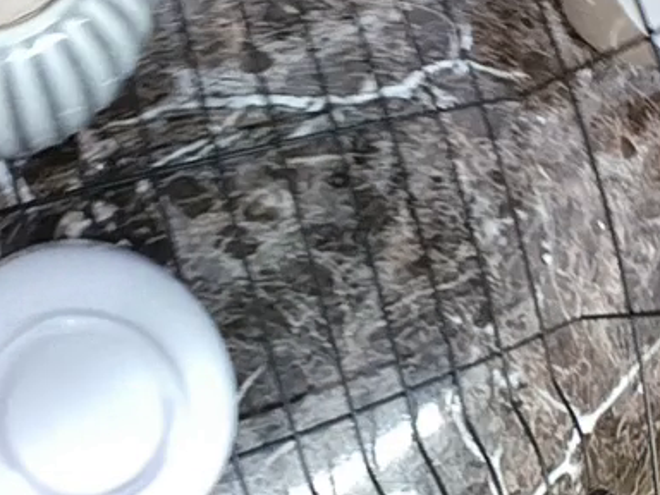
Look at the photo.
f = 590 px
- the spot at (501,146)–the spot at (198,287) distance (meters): 0.176
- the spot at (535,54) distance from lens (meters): 0.325
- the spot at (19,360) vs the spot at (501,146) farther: spot at (501,146)
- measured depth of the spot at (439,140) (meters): 0.291
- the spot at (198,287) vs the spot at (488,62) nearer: spot at (198,287)
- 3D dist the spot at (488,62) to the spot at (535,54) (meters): 0.039
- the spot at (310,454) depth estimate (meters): 0.251
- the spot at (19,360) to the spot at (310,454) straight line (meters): 0.143
